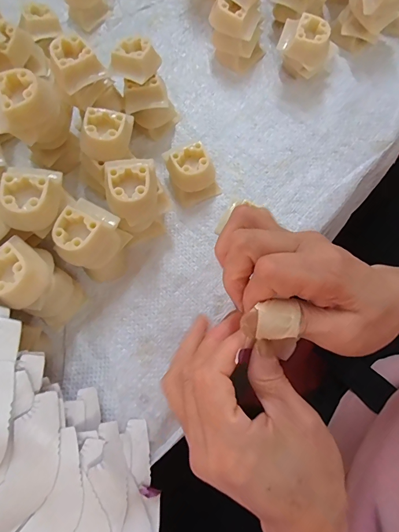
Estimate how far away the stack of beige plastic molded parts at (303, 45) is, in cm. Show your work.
Edges: (305, 12), (305, 78)
Real size ~ 6.2 cm
Apparent size = 78 - 12 = 66 px
Focal length ~ 340 px
Distance from the camera = focal length * real size / apparent size = 340 * 6.2 / 66 = 31.9 cm
